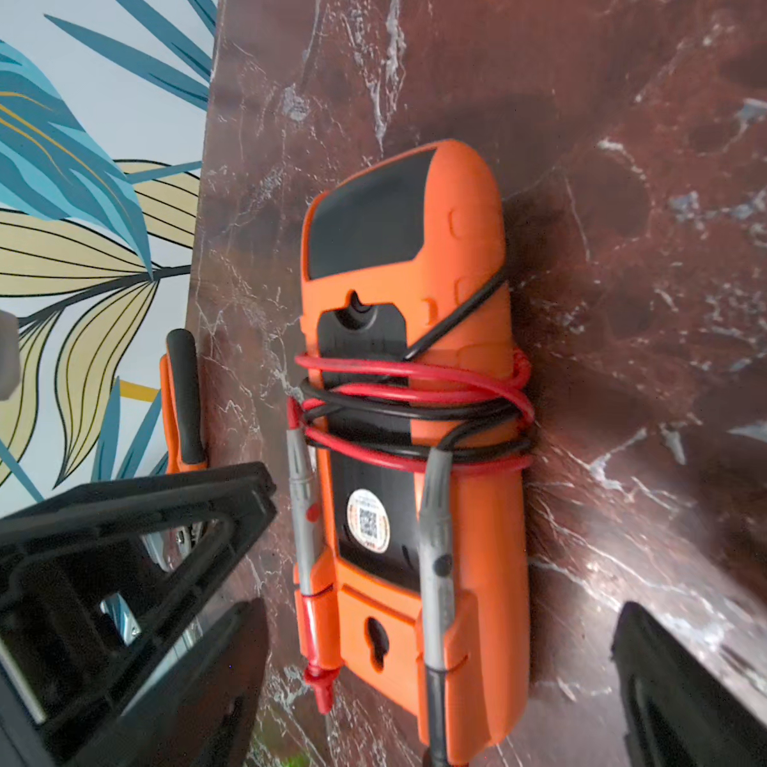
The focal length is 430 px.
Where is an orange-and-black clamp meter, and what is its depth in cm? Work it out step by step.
Pixel: (415, 411)
Opposite edges: (405, 708), (415, 150)
Apparent size = sqrt((415 - 405)**2 + (708 - 150)**2) = 558 px
Actual size ~ 15.7 cm
Depth = focal length * actual size / apparent size = 430 * 15.7 / 558 = 12.1 cm
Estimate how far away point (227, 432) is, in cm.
32.1
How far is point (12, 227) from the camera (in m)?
0.34
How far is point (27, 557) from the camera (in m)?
0.12
